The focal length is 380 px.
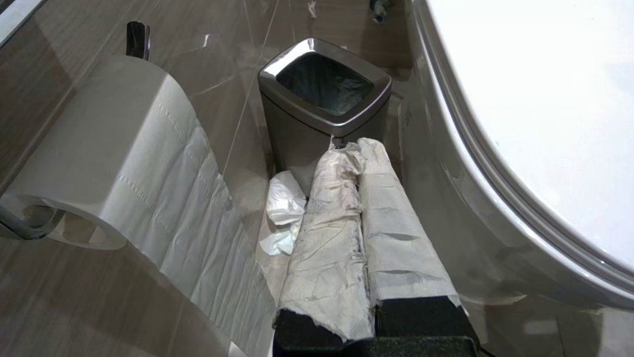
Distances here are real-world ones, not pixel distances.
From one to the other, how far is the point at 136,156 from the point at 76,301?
17.0cm

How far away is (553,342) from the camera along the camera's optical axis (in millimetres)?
672

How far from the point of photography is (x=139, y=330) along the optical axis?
399mm

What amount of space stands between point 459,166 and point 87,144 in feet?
1.231

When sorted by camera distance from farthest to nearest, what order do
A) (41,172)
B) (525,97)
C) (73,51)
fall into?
(525,97), (73,51), (41,172)

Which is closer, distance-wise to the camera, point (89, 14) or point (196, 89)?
point (89, 14)

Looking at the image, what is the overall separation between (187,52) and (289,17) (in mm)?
649

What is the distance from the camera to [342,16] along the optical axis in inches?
40.16

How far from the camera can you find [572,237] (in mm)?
344

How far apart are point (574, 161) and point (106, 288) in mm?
473

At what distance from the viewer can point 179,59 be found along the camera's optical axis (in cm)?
42.7

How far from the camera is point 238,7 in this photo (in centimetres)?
62.4

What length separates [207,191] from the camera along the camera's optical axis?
11.99 inches

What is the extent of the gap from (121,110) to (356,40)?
95.9cm

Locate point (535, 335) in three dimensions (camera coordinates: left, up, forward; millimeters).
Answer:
(-398, -285, 679)

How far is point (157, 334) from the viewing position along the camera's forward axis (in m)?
0.436

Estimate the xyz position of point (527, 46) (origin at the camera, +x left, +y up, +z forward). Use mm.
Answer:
(-269, 169, 474)

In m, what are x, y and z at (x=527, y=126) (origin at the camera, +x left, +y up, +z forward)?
(-0.229, 0.057, 0.405)

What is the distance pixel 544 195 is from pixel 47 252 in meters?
0.429

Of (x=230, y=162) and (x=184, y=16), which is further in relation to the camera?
(x=230, y=162)

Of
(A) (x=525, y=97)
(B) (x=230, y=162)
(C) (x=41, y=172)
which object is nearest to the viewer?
(C) (x=41, y=172)

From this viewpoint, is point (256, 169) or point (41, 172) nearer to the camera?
point (41, 172)

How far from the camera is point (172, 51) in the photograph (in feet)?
1.348
